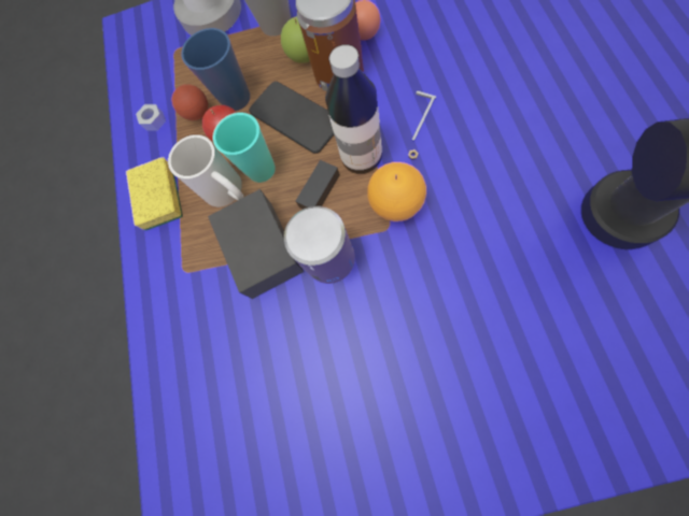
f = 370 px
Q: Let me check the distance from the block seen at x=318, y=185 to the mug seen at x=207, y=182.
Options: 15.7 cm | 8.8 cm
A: 15.7 cm
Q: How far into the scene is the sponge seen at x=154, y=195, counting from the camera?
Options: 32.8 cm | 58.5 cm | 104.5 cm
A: 58.5 cm
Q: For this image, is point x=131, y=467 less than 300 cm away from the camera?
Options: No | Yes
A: Yes
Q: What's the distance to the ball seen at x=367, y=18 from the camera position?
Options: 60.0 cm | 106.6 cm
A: 60.0 cm
